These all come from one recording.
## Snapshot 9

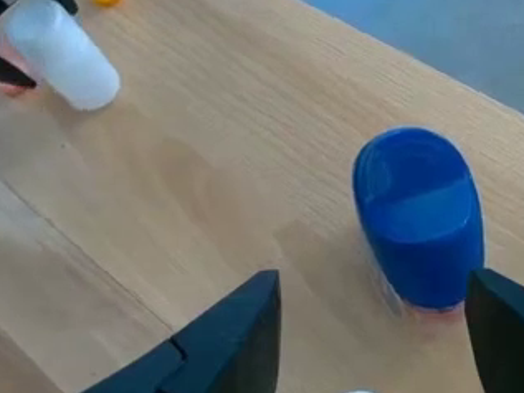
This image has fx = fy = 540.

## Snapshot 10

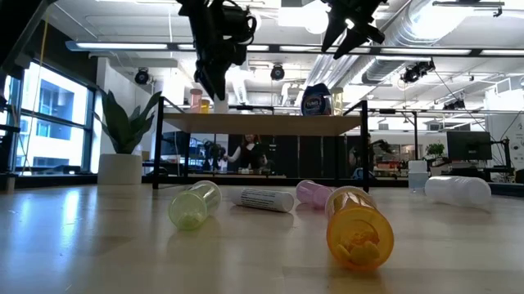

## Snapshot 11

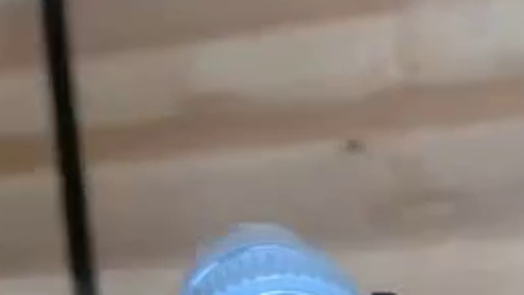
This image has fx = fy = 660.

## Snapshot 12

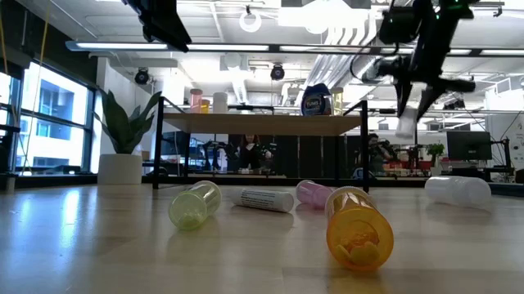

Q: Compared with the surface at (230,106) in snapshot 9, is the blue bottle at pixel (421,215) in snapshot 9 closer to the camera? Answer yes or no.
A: Yes
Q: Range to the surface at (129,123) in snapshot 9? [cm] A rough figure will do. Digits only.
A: 33
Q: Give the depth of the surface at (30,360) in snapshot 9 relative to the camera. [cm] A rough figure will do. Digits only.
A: 44
